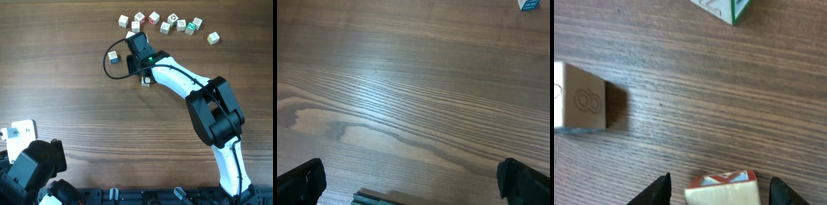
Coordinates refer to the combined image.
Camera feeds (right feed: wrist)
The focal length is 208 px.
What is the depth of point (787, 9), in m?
0.121
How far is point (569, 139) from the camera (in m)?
0.122
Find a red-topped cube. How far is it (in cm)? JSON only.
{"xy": [722, 200], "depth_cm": 8.0}
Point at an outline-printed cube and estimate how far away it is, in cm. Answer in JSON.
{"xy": [560, 98], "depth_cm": 9.2}
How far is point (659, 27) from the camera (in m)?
0.126
